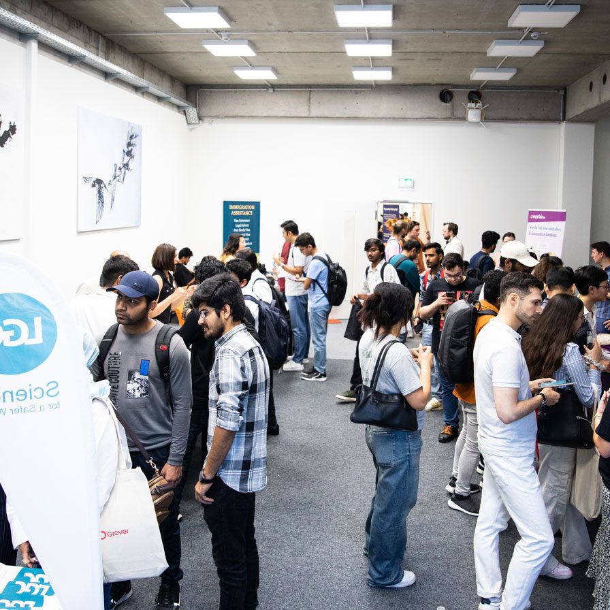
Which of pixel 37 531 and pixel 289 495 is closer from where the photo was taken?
pixel 37 531

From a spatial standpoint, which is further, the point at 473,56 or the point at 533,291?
the point at 473,56

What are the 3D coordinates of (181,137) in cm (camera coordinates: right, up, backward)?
(-225, 306, -1173)

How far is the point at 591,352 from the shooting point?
354 centimetres

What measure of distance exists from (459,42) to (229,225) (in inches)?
217

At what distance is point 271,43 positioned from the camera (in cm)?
870

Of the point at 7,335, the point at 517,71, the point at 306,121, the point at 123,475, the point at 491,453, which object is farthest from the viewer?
the point at 306,121

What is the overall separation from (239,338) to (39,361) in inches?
36.8

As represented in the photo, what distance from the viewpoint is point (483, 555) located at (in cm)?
296

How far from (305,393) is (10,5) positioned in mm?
4930

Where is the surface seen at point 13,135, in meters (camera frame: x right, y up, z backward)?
(-2.91, 1.69, -6.43)

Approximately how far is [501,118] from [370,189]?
2.64m

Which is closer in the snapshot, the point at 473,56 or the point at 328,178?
the point at 473,56

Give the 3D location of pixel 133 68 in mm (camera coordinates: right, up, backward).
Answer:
(-2542, 3512, -9547)

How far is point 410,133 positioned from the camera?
11828mm

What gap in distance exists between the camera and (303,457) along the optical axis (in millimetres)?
5000

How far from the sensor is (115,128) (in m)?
8.84

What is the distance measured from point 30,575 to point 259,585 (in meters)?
1.54

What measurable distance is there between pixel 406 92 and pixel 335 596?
10075 millimetres

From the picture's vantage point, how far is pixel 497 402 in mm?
2719

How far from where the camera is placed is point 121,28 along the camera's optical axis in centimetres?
809

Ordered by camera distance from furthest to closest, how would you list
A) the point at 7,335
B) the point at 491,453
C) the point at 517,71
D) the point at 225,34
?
the point at 517,71 → the point at 225,34 → the point at 491,453 → the point at 7,335

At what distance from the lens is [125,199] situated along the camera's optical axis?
927cm
